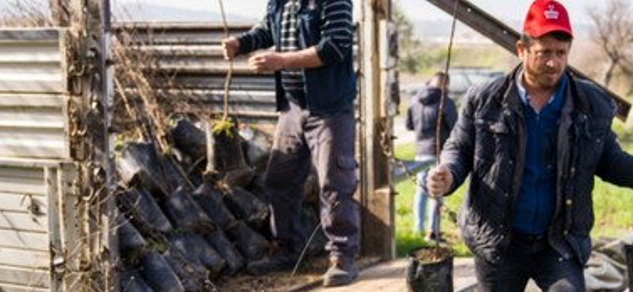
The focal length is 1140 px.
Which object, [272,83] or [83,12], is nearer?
[83,12]

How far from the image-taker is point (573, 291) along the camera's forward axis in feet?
15.6

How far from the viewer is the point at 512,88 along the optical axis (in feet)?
15.8

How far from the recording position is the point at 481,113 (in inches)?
190

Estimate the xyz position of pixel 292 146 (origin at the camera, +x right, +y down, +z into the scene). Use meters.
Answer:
(-0.13, 0.00, 6.43)

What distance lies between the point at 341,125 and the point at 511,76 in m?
1.50

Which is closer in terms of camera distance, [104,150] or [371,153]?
[104,150]

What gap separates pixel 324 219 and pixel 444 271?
53.5 inches

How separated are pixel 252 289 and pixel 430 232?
6420 mm

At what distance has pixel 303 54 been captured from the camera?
19.7 feet

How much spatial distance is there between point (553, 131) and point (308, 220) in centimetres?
246

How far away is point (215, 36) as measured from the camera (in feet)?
24.6

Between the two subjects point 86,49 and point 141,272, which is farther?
point 141,272

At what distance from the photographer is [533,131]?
479 centimetres

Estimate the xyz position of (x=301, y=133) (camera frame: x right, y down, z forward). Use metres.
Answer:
(-0.08, -0.07, 6.39)

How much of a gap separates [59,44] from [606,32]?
4242cm

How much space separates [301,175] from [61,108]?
2.10m

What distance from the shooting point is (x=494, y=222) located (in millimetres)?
4809

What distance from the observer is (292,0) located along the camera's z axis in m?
6.26

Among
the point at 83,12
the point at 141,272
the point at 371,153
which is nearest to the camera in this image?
the point at 83,12

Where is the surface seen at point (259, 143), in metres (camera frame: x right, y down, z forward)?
(-0.35, -0.02, 6.97)

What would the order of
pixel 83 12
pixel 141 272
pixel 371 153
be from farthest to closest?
pixel 371 153
pixel 141 272
pixel 83 12

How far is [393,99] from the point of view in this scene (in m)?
6.70
